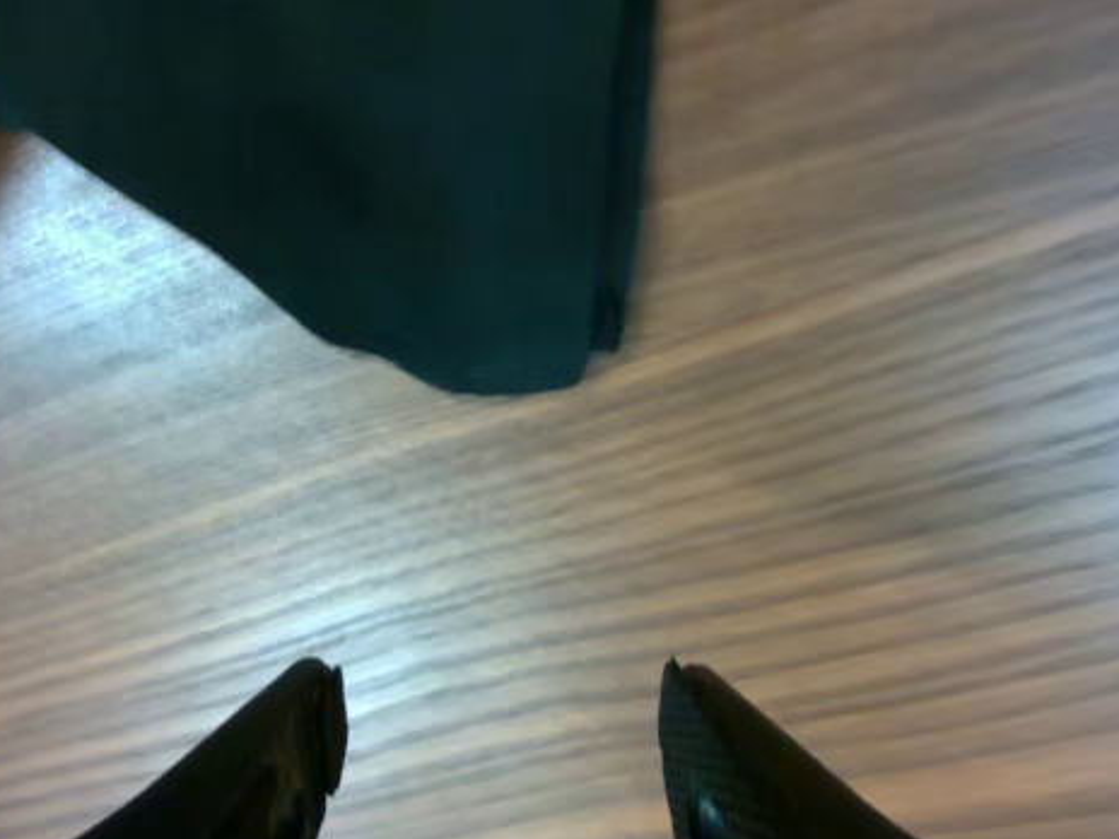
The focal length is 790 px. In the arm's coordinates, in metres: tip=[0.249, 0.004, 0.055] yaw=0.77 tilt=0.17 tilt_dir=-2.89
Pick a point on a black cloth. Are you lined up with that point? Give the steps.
Black cloth: pixel (459, 317)
Where the gripper would land: (551, 470)
Offset right in the image ≈ -0.018 m
Offset up in the image ≈ 0.032 m
Image right, in the arm's axes = (cos(yaw), sin(yaw)) = (cos(0.77), sin(0.77)) = (0.718, 0.696)
Image up, in the arm's axes = (-sin(yaw), cos(yaw)) = (-0.696, 0.718)
Move = offset right * image right + offset up * image up = -0.018 * (0.718, 0.696) + 0.032 * (-0.696, 0.718) = (-0.035, 0.010) m
New position = tip + move = (0.249, 0.004) + (-0.035, 0.010) = (0.214, 0.014) m
Length of the move = sqrt((-0.035)^2 + 0.010^2) = 0.036 m
Lined up (within 0.02 m)? 0.036 >= 0.02, so no
